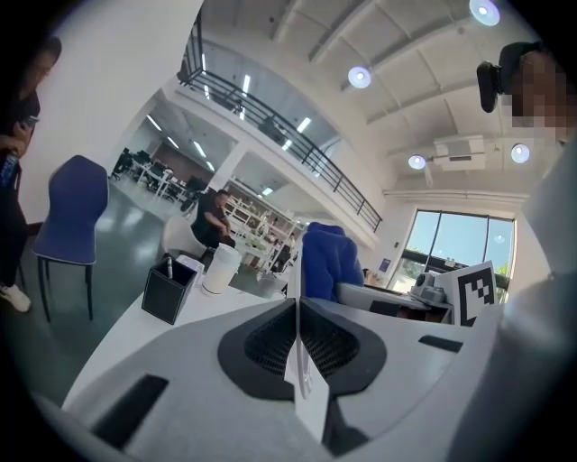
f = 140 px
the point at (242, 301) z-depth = 0.49 m
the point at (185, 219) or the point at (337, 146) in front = The point at (185, 219)
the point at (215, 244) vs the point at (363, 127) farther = The point at (363, 127)
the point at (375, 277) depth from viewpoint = 3.89 m
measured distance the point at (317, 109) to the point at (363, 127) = 1.84 m
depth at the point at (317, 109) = 3.38 m
